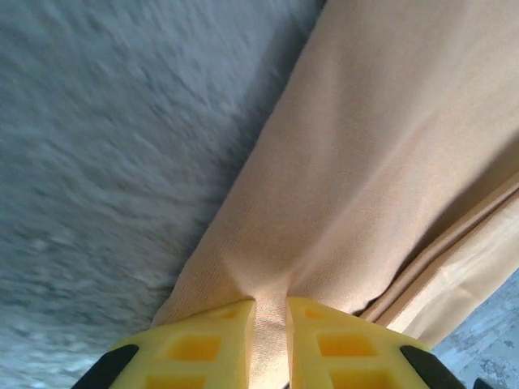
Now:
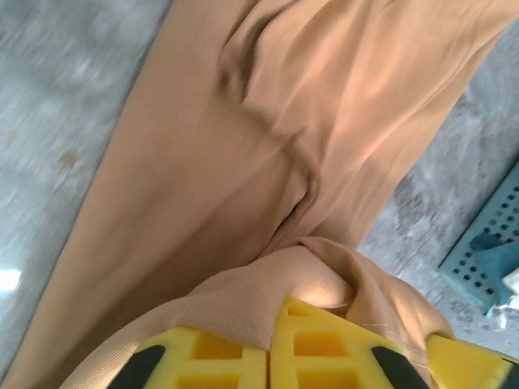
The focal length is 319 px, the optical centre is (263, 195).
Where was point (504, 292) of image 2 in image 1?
out of view
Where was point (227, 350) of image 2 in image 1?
on the gripper
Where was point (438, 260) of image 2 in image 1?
out of view
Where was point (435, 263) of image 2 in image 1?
out of view
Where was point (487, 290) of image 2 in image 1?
out of view
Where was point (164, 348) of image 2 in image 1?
on the gripper
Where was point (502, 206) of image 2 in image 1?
out of view
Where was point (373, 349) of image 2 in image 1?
on the gripper
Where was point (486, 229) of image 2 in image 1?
out of view
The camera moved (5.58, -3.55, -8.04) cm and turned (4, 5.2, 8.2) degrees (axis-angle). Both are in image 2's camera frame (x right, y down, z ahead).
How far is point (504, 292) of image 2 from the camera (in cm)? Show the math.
Match in image 1: out of view, so can't triangulate
Depth ~ 40.8 cm
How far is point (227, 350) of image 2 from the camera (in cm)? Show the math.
Match in image 1: it moves with the camera, so can't triangulate
Depth ~ 6.8 cm
